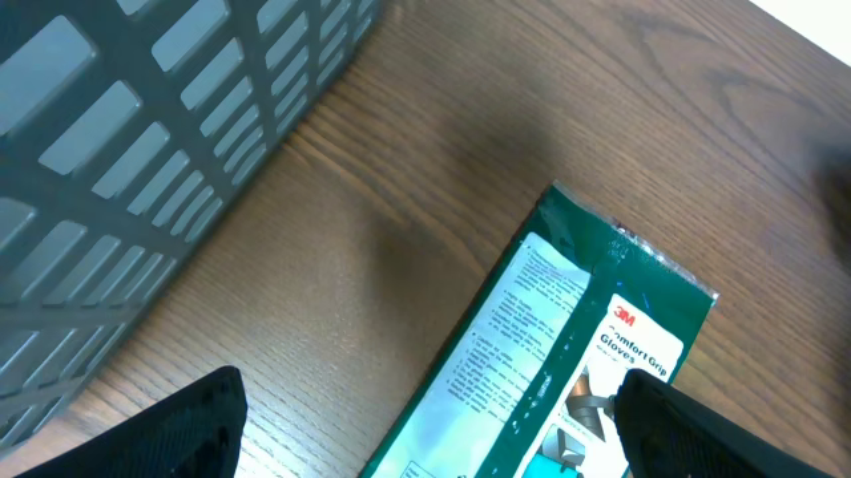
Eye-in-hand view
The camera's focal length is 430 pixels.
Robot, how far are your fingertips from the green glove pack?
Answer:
213 mm.
